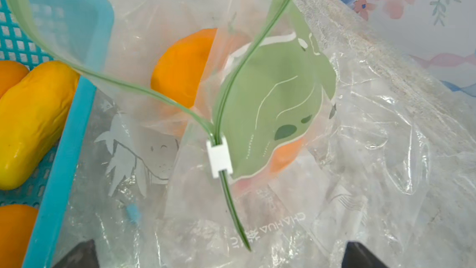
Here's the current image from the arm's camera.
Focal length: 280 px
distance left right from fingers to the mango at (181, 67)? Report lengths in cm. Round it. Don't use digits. three centimetres to the left
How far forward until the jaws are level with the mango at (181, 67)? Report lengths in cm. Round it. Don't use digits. fourteen centimetres
